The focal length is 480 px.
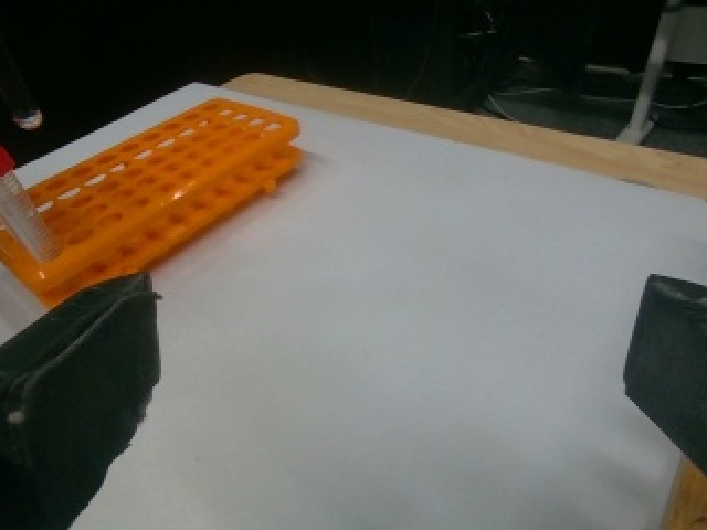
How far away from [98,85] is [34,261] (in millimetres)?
940

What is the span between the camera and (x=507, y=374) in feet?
0.851

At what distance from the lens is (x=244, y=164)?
0.377 m

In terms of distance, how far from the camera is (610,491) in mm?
210

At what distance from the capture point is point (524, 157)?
45.5 centimetres

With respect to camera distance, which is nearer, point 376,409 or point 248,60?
point 376,409

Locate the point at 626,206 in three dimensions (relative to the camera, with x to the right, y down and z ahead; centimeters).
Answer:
(19.9, -4.3, 35.4)

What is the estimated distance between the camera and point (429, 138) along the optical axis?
0.460 metres

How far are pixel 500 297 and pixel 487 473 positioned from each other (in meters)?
0.115

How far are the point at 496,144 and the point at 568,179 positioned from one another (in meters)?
0.111

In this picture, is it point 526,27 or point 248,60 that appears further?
point 526,27

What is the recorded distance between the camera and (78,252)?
303mm

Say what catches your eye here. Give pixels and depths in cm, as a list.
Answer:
- red-capped tube (3, 195): 26.4 cm

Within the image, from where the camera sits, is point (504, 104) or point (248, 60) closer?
point (248, 60)

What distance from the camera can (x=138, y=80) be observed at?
1158 millimetres

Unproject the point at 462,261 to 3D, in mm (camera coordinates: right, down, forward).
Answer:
(74, -2, 328)

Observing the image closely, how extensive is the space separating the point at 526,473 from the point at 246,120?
0.352 metres

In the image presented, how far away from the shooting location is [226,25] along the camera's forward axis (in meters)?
1.368
